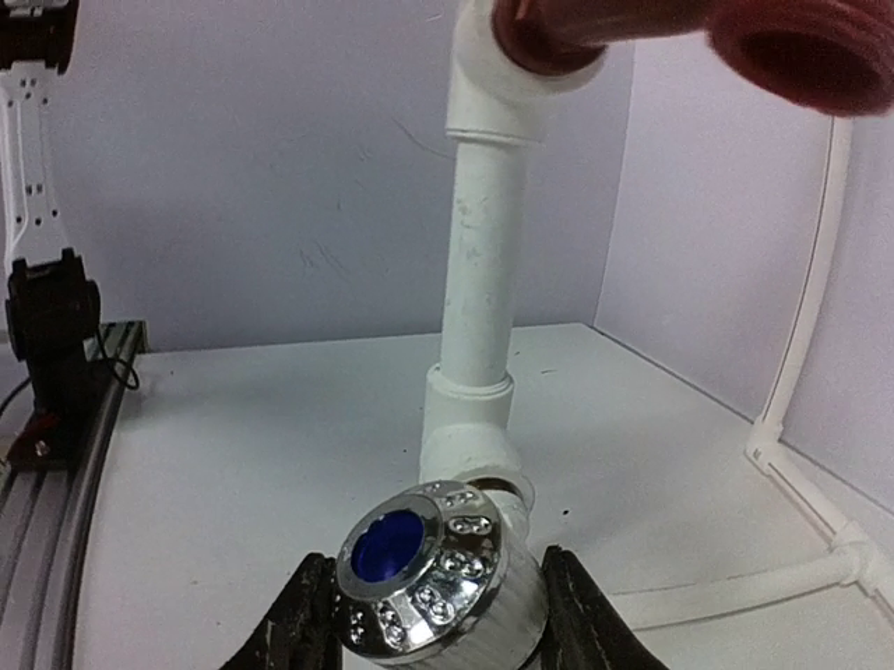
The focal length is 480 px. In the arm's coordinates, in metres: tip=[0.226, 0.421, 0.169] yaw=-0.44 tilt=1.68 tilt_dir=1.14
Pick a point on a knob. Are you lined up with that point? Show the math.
Knob: pixel (418, 567)
Going straight down, the gripper lands at: (447, 576)
Error right in the image ~ -0.007 m
Error up in the image ~ -0.015 m
Image right, in the arm's axes = (cos(yaw), sin(yaw)) = (cos(-0.44), sin(-0.44)) = (0.905, -0.426)
Image up, in the arm's axes = (-sin(yaw), cos(yaw)) = (0.426, 0.905)
Move = error right * image right + error up * image up = -0.007 * (0.905, -0.426) + (-0.015) * (0.426, 0.905) = (-0.013, -0.011) m
New position = tip + move = (0.226, 0.421) + (-0.013, -0.011) = (0.213, 0.410) m
Distance to move = sqrt((-0.013)**2 + (-0.011)**2) = 0.017 m
Lined up (within 0.02 m)? 0.017 < 0.02, so yes
